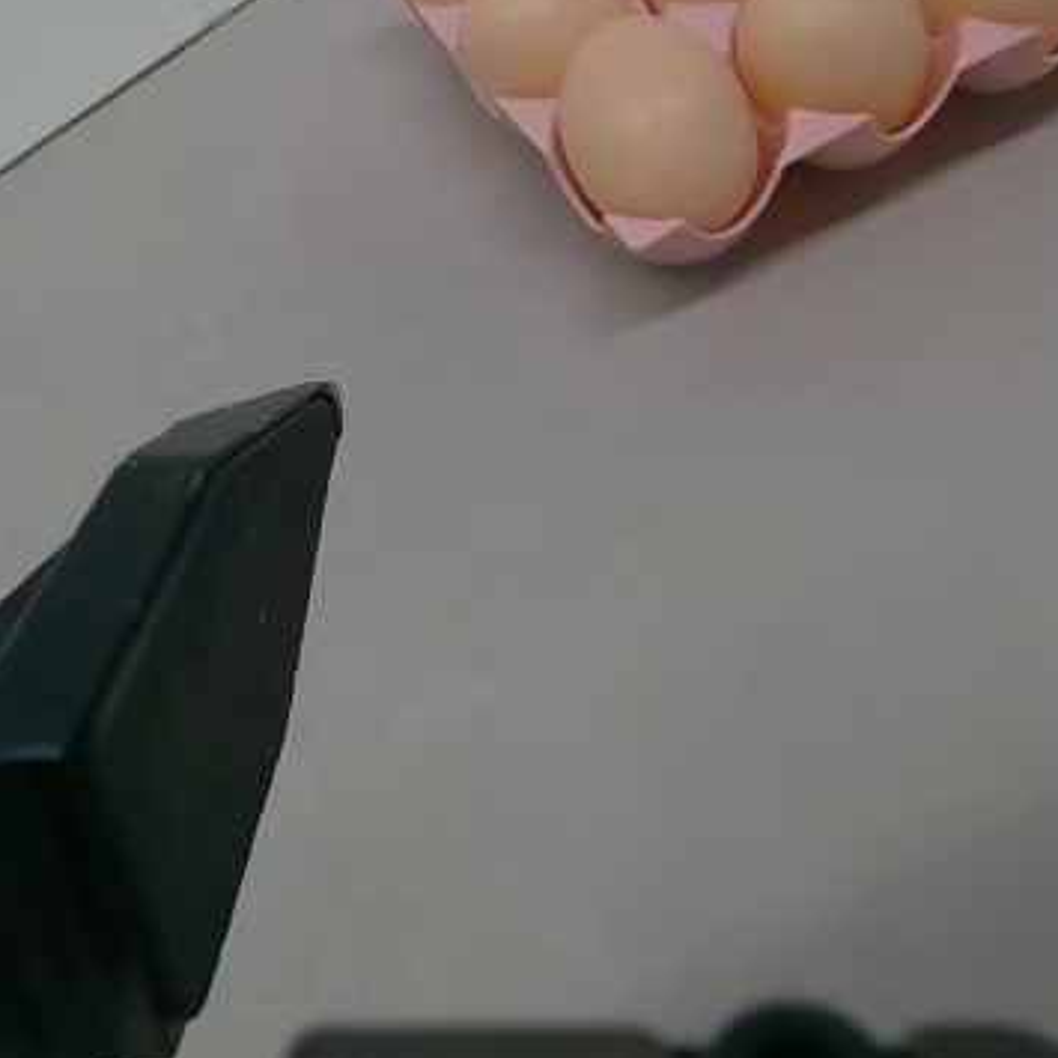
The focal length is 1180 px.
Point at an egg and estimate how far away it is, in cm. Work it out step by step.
Pixel: (657, 123)
Endpoints: (558, 104), (755, 134)
Size in the image = sqrt((755 - 558)**2 + (134 - 104)**2) = 199 px
Actual size ~ 4.1 cm
Distance = focal length * actual size / size in the image = 1180 * 4.1 / 199 = 24.3 cm
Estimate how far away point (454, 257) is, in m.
0.26
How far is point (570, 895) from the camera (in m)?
0.17
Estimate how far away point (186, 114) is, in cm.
30.7
